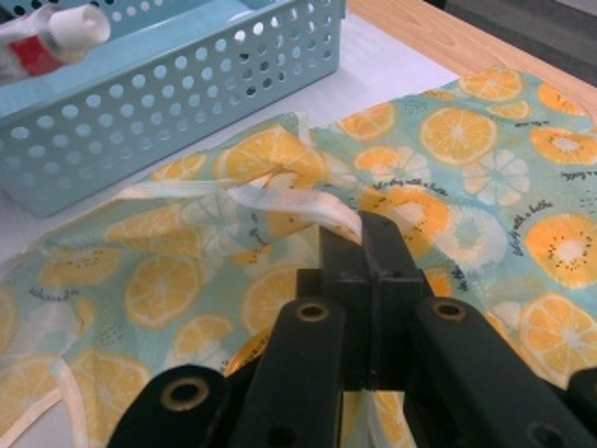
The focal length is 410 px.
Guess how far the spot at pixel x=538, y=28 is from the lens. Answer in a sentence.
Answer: It's about 55.8in away.
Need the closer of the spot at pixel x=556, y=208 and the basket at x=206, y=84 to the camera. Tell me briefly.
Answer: The spot at pixel x=556, y=208.
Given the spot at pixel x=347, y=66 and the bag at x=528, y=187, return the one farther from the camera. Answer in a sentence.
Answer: That would be the spot at pixel x=347, y=66.
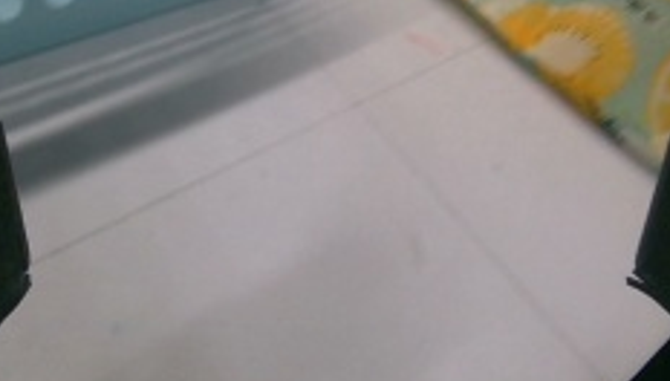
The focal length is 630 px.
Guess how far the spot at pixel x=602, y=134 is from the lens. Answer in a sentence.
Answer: It's about 8.8in away.
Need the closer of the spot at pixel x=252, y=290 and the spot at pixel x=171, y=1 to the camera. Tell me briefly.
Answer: The spot at pixel x=252, y=290.
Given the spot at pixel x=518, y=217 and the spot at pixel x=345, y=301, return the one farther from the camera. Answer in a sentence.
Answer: That would be the spot at pixel x=518, y=217.
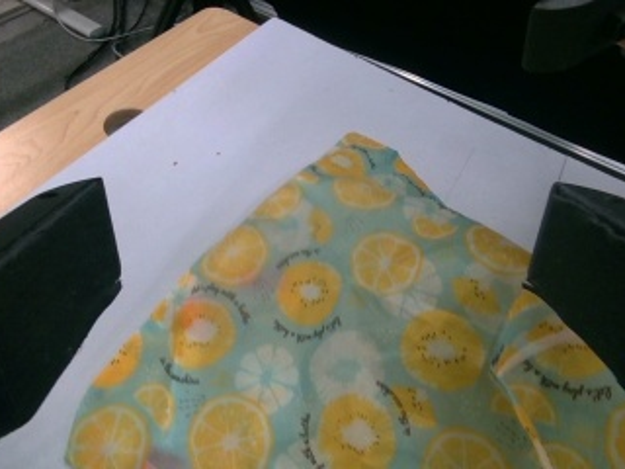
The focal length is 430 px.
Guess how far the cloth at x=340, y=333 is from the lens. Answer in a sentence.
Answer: It's about 10.8in away.
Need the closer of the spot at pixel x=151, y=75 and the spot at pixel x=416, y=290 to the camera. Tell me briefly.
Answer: The spot at pixel x=416, y=290.
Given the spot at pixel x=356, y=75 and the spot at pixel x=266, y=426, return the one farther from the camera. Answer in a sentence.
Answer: That would be the spot at pixel x=356, y=75.
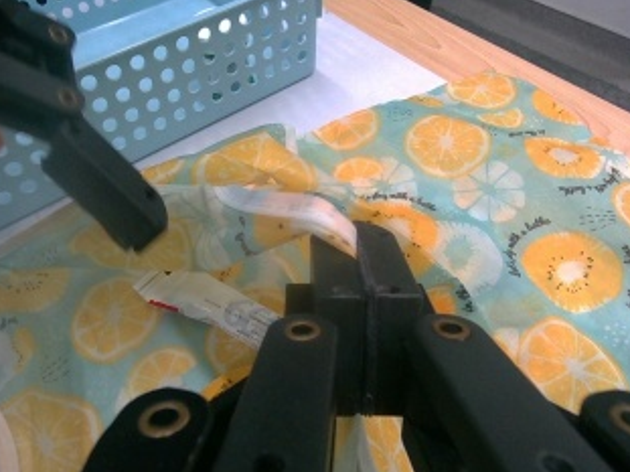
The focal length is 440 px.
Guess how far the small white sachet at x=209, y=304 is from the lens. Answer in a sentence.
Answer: It's about 8.3in away.
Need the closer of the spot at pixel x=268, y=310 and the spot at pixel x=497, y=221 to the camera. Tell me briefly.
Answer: The spot at pixel x=268, y=310.
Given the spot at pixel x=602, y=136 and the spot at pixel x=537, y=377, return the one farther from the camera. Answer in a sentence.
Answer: That would be the spot at pixel x=602, y=136.
